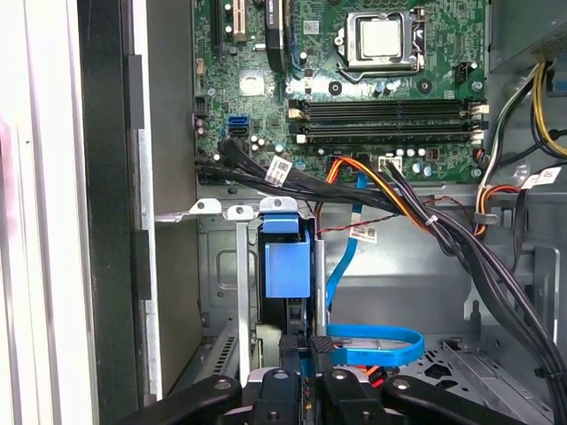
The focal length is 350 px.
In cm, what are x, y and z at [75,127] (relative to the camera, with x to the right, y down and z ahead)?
(-19.5, -8.6, 32.9)

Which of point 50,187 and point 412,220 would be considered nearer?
point 412,220

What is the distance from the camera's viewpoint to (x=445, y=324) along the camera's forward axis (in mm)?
324

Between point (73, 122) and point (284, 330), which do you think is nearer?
point (284, 330)

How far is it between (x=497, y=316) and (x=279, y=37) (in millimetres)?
219

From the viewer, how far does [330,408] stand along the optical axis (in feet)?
0.33

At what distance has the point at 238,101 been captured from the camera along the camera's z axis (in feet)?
0.99

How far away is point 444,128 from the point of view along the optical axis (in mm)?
289

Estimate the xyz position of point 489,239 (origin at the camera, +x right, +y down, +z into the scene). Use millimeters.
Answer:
(163, 17, 274)

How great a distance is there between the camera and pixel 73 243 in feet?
1.10

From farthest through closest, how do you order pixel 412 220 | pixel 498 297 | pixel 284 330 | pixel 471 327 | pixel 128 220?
pixel 471 327 > pixel 412 220 > pixel 498 297 > pixel 284 330 > pixel 128 220

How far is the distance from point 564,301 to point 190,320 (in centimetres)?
25.7

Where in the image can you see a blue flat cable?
(376, 357)

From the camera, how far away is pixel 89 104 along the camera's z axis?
0.15m

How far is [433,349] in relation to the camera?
315mm

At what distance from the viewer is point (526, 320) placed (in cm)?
21.0

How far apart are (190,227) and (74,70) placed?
7.52 inches

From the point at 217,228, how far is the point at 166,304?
4.13 inches
